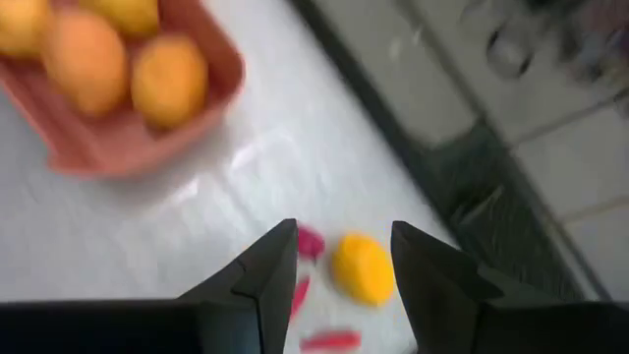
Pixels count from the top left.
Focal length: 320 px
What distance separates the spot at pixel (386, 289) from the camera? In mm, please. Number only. 279
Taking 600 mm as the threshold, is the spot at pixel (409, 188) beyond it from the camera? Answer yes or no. No.
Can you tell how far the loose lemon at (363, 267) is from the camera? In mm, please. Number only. 271
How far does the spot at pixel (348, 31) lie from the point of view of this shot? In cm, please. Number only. 38.2
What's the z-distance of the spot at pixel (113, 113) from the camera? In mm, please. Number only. 264
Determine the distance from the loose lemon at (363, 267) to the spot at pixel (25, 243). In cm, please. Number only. 25.9
